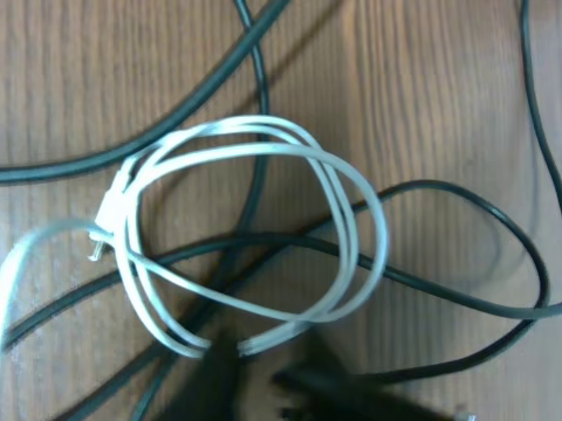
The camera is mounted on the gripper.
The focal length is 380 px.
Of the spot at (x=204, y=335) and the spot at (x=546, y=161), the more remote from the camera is the spot at (x=546, y=161).
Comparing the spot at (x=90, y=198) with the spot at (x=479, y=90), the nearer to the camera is the spot at (x=90, y=198).
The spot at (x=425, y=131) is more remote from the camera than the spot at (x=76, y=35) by 0.08 m.
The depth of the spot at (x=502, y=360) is 0.24 m.
